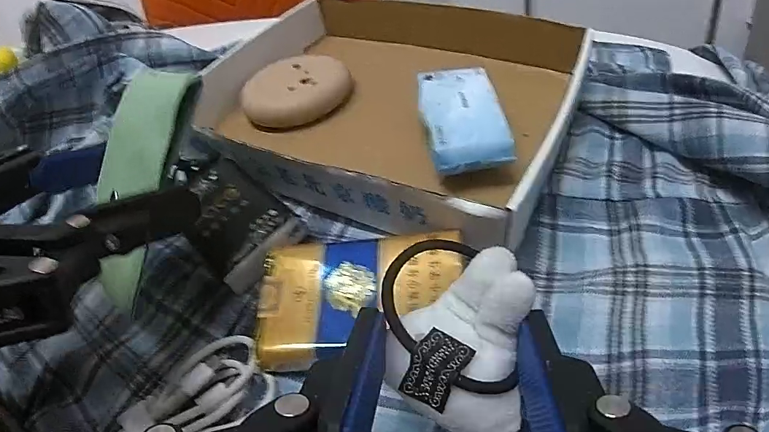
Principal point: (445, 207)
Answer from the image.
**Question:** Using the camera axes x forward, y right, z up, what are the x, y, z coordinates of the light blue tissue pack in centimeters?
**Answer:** (22.7, 1.3, 3.6)

